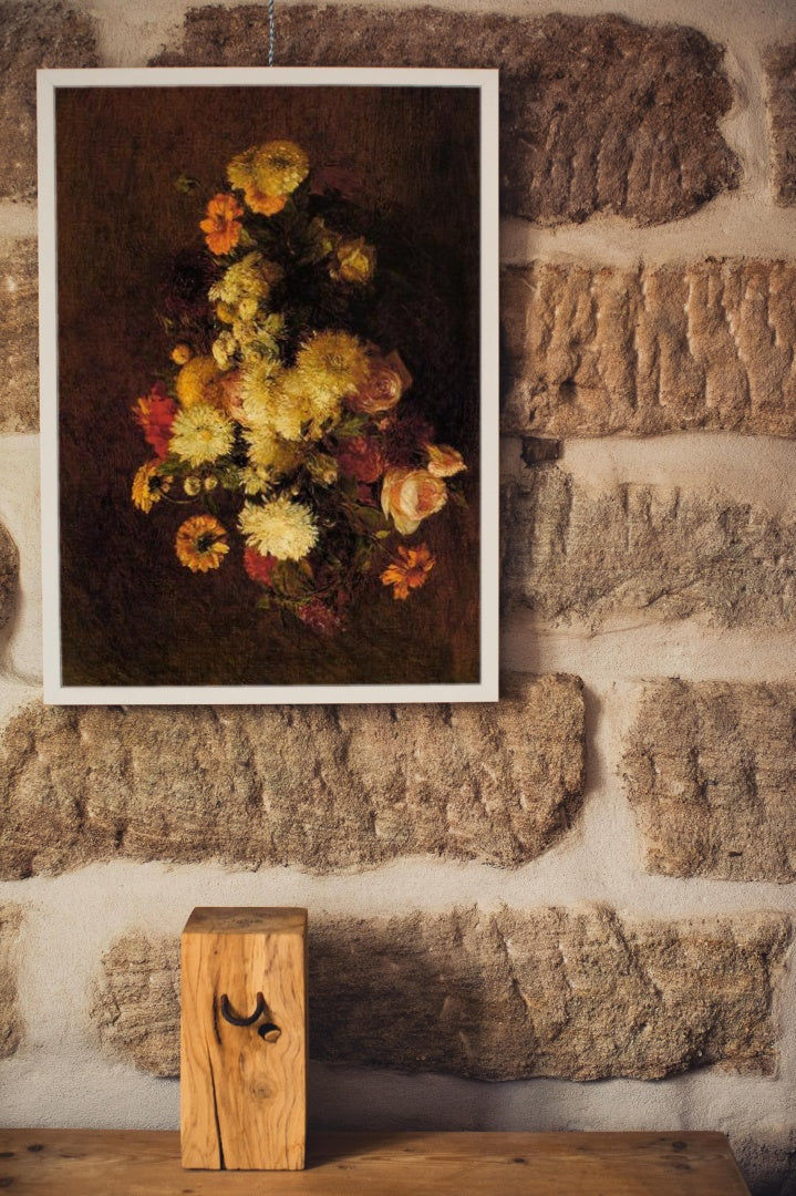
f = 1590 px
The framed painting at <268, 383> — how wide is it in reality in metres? Approximately 0.35 m
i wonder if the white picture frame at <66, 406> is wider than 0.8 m No
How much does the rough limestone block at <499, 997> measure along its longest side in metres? Approximately 0.53 m
